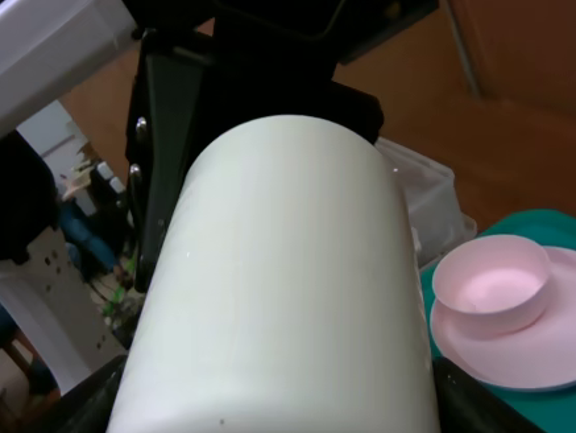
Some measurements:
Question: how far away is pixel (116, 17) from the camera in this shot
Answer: approximately 0.214 meters

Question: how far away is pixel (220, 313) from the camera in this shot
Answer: approximately 0.069 meters

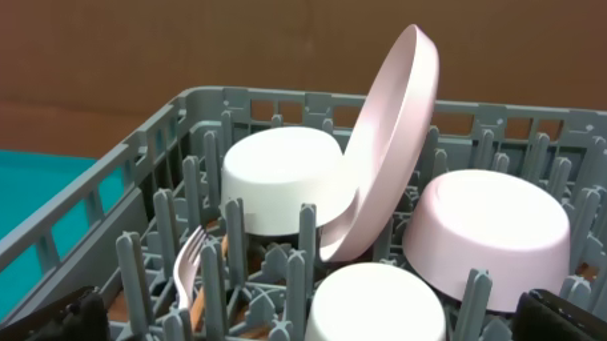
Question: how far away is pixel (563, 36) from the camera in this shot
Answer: approximately 0.507 meters

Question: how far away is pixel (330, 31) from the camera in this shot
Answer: approximately 0.568 meters

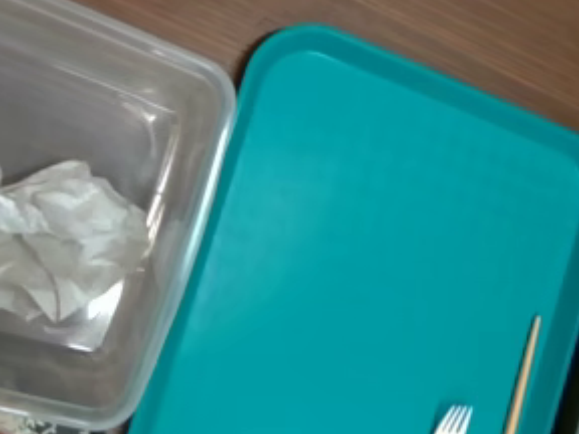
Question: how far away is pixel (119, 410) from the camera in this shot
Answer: approximately 0.342 meters

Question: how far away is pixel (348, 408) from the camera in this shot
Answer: approximately 0.454 meters

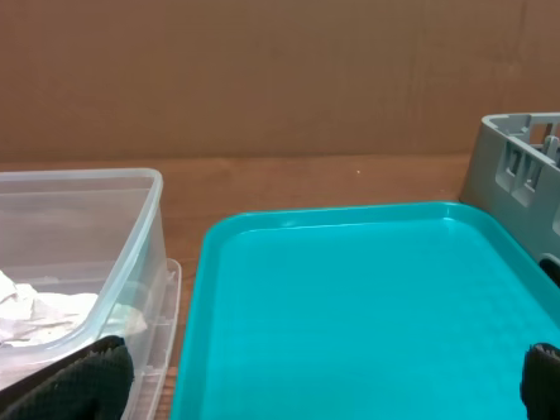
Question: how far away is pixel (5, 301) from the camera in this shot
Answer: approximately 0.268 meters

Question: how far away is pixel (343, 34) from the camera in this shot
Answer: approximately 0.539 meters

